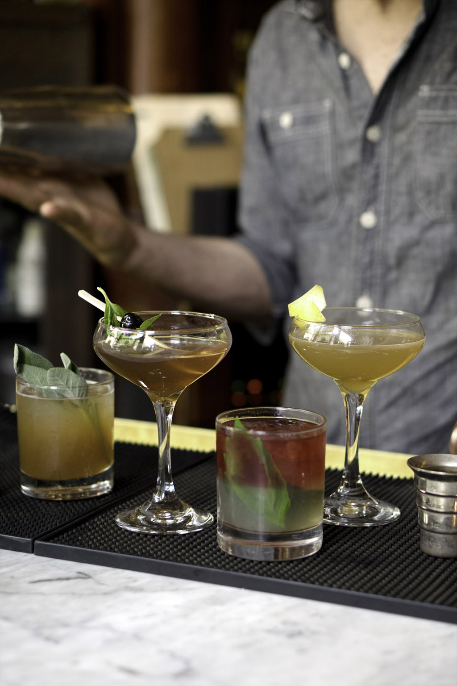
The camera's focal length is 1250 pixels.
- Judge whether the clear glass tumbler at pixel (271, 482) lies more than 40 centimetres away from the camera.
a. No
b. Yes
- b
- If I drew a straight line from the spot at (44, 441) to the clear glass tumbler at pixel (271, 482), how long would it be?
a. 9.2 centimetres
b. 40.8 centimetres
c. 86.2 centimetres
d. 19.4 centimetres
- d
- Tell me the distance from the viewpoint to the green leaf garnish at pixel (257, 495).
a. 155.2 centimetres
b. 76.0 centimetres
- b
